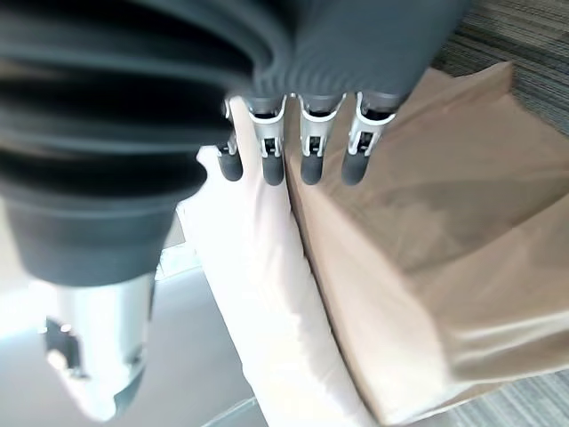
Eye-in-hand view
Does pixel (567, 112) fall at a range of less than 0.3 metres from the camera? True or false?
False
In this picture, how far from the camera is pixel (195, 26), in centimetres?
Looking through the camera, pixel (195, 26) is about 5.1 centimetres away.
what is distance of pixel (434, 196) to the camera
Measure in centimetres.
Pixel (434, 196) has a depth from the camera of 28.1 centimetres.
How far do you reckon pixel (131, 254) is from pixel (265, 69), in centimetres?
The real-world distance between pixel (131, 254) and pixel (265, 69) is approximately 5.4 centimetres.
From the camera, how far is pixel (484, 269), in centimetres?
Seen from the camera, pixel (484, 269) lies at a depth of 22.2 centimetres.
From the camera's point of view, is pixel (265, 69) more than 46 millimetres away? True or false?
True
